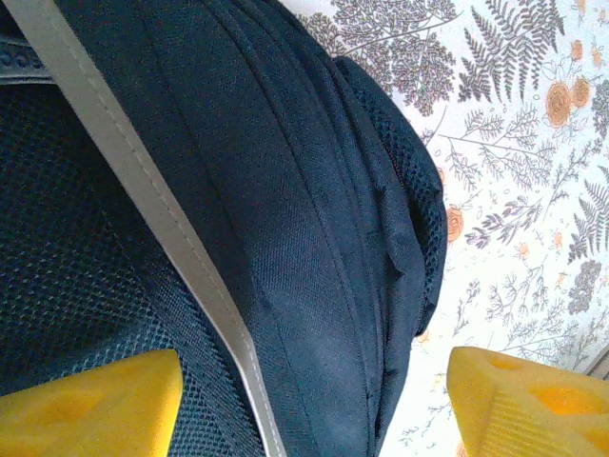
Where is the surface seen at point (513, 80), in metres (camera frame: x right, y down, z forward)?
(0.173, -0.125, 0.309)

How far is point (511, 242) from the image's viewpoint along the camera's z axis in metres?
0.33

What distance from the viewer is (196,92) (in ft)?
0.32

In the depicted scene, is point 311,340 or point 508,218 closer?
point 311,340

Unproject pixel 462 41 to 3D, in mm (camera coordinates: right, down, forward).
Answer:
(117, -141, 276)

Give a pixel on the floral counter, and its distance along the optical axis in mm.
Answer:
(513, 190), 325 mm

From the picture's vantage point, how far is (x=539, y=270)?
1.176ft

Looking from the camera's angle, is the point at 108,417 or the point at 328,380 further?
the point at 328,380

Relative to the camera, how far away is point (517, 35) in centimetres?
30.5

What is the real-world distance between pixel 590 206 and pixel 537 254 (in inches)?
4.10

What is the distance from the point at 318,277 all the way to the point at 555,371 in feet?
0.23

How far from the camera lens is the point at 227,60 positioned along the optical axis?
103mm

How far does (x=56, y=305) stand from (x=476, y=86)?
0.31 meters

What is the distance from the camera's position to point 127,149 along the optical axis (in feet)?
0.28

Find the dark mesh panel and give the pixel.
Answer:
(57, 286)

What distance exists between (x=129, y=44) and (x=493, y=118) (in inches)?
11.52

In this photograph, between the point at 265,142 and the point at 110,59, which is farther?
the point at 265,142

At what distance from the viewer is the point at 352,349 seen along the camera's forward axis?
137mm

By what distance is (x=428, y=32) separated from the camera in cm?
25.8
